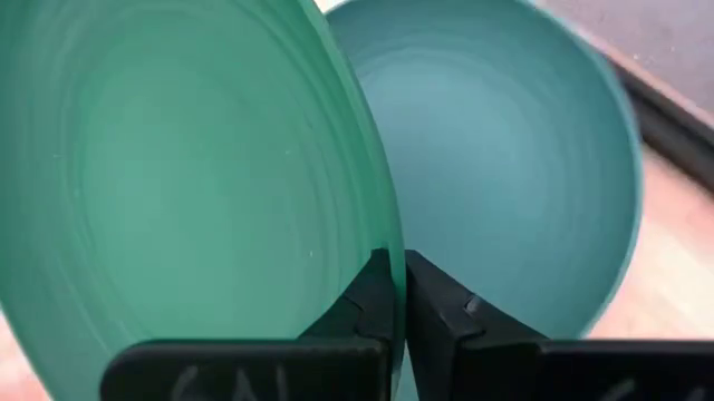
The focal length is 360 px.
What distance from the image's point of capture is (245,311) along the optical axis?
142 millimetres

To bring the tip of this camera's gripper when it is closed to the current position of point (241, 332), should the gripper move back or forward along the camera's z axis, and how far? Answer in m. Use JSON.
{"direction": "forward", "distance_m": 0.035}

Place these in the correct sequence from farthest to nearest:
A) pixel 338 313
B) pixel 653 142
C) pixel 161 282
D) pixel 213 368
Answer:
pixel 653 142 → pixel 161 282 → pixel 338 313 → pixel 213 368

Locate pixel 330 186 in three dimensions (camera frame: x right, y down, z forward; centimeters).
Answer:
(-0.9, -0.5, 11.8)

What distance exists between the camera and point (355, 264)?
119 mm

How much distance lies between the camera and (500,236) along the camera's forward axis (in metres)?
0.21

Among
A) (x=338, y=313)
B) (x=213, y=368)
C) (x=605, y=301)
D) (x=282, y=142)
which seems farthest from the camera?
(x=605, y=301)

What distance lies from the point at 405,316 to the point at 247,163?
77mm

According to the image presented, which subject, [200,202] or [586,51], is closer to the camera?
[200,202]

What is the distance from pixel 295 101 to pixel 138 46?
0.214 feet

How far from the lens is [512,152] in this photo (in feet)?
0.69

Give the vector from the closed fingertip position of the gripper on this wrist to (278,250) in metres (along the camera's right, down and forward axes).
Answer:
(-0.040, 0.000, 0.024)

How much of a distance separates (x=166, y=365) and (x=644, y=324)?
9.89 inches

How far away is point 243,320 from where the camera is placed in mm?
143

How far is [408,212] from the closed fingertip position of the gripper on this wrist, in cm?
12.4

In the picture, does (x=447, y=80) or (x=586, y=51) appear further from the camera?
(x=447, y=80)

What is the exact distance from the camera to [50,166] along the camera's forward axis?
156 millimetres

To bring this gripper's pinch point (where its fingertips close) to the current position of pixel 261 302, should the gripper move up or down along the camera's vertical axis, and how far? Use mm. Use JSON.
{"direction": "down", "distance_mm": 21}

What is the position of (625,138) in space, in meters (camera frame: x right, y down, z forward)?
(0.139, -0.032, 0.186)

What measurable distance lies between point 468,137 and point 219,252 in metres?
0.16

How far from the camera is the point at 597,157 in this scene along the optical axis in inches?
7.56

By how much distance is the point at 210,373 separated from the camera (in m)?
0.04

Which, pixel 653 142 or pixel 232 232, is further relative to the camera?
pixel 653 142

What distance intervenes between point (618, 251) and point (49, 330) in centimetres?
27.7

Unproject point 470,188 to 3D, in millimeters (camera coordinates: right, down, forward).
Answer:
(68, -7, 219)

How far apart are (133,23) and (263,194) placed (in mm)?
75

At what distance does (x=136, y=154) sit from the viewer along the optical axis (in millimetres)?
142
